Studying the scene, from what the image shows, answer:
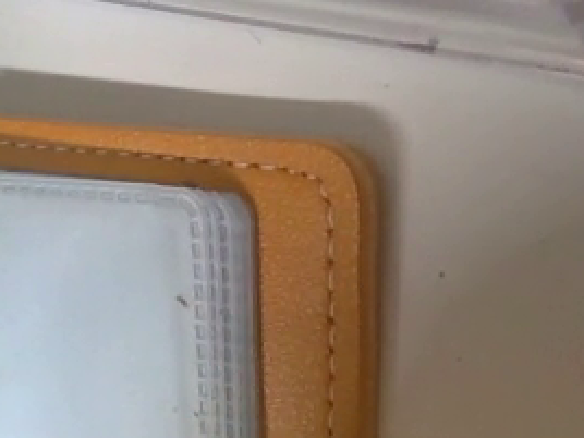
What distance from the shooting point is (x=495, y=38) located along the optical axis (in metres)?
0.07

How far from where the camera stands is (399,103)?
79 millimetres

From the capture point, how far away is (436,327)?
0.08 m

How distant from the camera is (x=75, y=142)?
9.9 cm

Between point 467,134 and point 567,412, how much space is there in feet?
0.09

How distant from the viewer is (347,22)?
0.08 metres

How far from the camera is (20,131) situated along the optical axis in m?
0.10

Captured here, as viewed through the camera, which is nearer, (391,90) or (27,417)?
(391,90)

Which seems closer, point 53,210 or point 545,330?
point 545,330

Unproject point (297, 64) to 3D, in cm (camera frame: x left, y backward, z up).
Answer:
(-0.1, -8.4, 1.5)

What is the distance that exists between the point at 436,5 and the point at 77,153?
0.05 metres

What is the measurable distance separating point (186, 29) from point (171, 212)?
2.0 centimetres

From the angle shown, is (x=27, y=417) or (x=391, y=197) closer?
(x=391, y=197)

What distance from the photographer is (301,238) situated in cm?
8.2

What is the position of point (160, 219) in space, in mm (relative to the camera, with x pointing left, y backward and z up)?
(13, -87, 0)

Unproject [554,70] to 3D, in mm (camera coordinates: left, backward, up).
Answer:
(-21, -70, 12)

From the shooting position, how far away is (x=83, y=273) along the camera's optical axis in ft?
0.30

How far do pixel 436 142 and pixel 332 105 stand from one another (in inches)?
0.45

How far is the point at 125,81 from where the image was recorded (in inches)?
3.85
